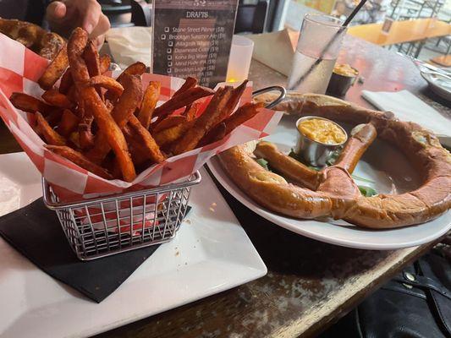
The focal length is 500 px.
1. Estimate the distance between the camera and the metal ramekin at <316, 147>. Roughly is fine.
About 61 centimeters
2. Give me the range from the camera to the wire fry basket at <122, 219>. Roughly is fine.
About 44 centimeters
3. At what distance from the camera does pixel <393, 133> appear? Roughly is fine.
About 68 centimeters
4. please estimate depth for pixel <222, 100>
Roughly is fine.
About 43 centimeters
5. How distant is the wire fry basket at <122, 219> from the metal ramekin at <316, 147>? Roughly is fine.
About 27 centimeters
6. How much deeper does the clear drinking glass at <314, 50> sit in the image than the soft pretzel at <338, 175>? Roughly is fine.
About 22 centimeters
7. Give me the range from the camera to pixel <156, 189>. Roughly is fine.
About 42 centimeters
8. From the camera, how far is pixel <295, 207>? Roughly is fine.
About 48 centimeters
